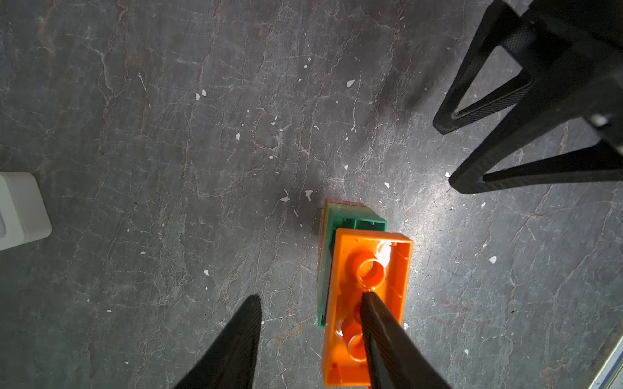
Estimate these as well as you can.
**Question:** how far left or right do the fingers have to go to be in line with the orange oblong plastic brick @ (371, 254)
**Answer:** Close to 0.025m to the right.

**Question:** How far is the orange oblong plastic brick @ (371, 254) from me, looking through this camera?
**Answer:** The camera is 0.092m from the orange oblong plastic brick @ (371, 254).

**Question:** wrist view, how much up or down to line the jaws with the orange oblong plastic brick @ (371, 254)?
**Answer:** About 0.022m up.

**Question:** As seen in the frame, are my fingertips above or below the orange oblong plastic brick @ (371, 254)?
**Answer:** The fingertips appear below the orange oblong plastic brick @ (371, 254) in the frame.

